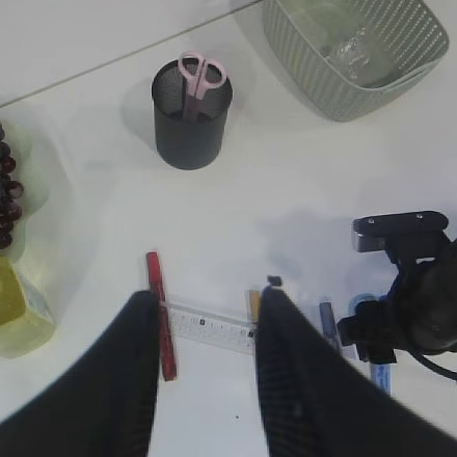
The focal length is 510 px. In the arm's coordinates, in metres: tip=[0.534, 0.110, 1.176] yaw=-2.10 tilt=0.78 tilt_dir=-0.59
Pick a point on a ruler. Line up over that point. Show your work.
Ruler: at (216, 324)
Where the gripper would land: (177, 395)
Offset right in the picture ≈ 0.039 m
Offset up in the picture ≈ 0.067 m
Picture right, in the arm's axes = (cos(yaw), sin(yaw)) = (cos(-2.10), sin(-2.10)) = (-0.505, -0.863)
Picture up, in the arm's axes = (-sin(yaw), cos(yaw)) = (0.863, -0.505)
Move = offset right × picture right + offset up × picture up = 0.039 × (-0.505, -0.863) + 0.067 × (0.863, -0.505) = (0.038, -0.067) m
New position = tip + move = (0.534, 0.110) + (0.038, -0.067) = (0.572, 0.043) m
Length of the move = √(0.038² + (-0.067)²) = 0.077 m
Lined up already (within 0.02 m)? 0.077 ≥ 0.02, so no
